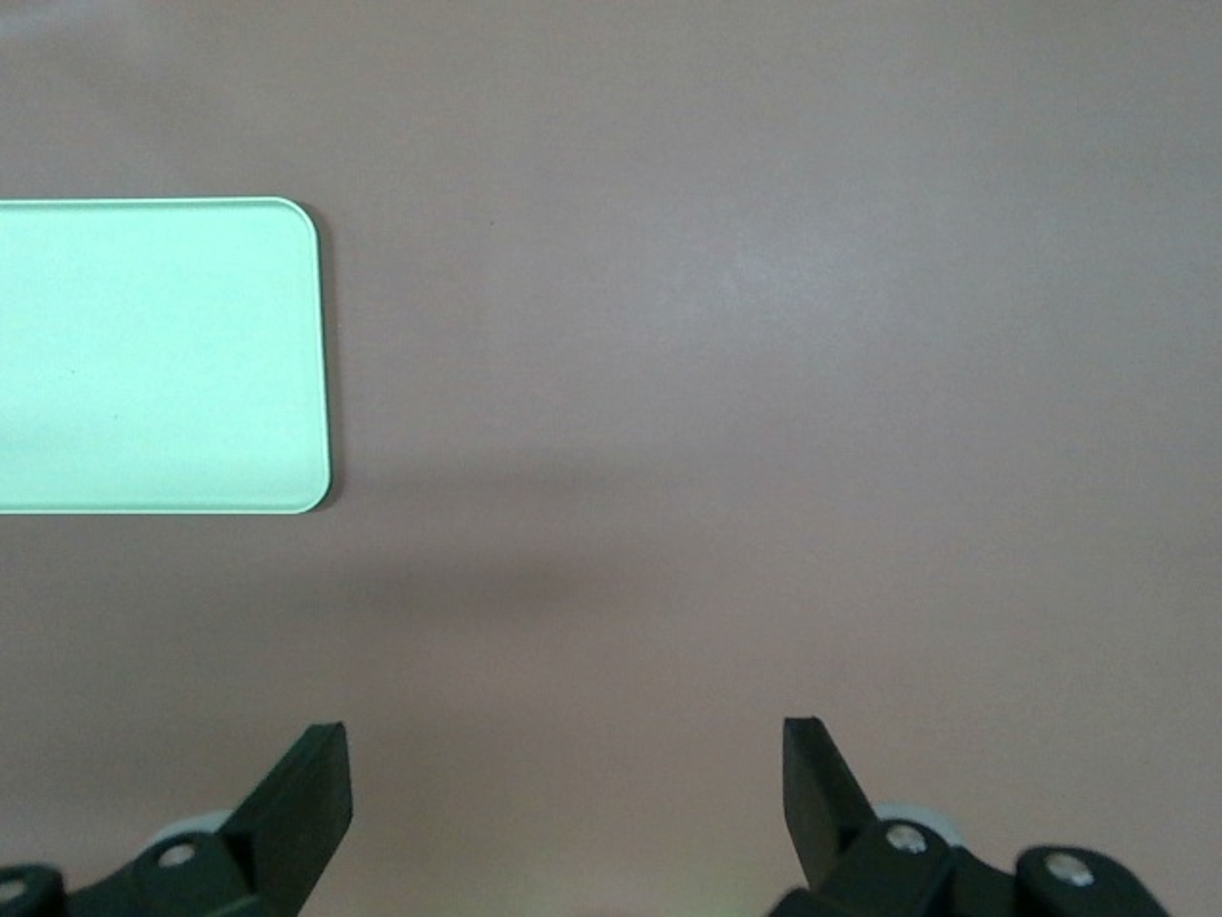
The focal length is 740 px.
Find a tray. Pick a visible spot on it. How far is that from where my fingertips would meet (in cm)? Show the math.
Where the fingertips would meet: at (567, 730), depth ≈ 16.4 cm
Tray: at (163, 381), depth ≈ 63.4 cm
Ahead = object depth − fingertip depth = 63.4 − 16.4 = 47.0 cm
Right of the fingertips ≈ -38.0 cm
Down from the fingertips ≈ -12.9 cm
Total distance = √(ahead² + right² + down²) = √(47.0² + (-38.0)² + (-12.9)²) = 61.8 cm
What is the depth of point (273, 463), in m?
0.64
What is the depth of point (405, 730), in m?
0.68
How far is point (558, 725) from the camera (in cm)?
67.0
